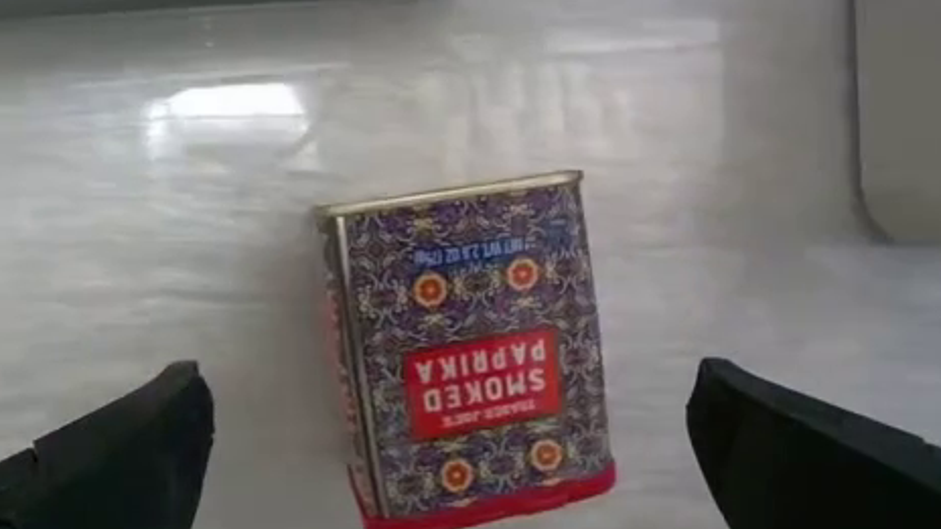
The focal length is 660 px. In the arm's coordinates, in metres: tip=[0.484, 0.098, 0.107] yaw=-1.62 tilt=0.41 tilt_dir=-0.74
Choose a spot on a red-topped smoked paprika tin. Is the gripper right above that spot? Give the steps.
Red-topped smoked paprika tin: at (475, 353)
Where the gripper would land: (382, 358)
Error right in the picture ≈ 0.022 m
Error up in the picture ≈ 0.001 m
Picture right, in the arm's axes = (cos(yaw), sin(yaw)) = (cos(-1.62), sin(-1.62)) = (-0.049, -0.999)
Picture up, in the arm's axes = (-sin(yaw), cos(yaw)) = (0.999, -0.049)
Move = error right * picture right + error up * picture up = 0.022 * (-0.049, -0.999) + 0.001 * (0.999, -0.049) = (0.000, -0.022) m
New position = tip + move = (0.484, 0.098) + (0.000, -0.022) = (0.484, 0.076) m
Length of the move = sqrt(0.000^2 + (-0.022)^2) = 0.022 m
Lined up (within 0.02 m)? 0.022 >= 0.02, so no
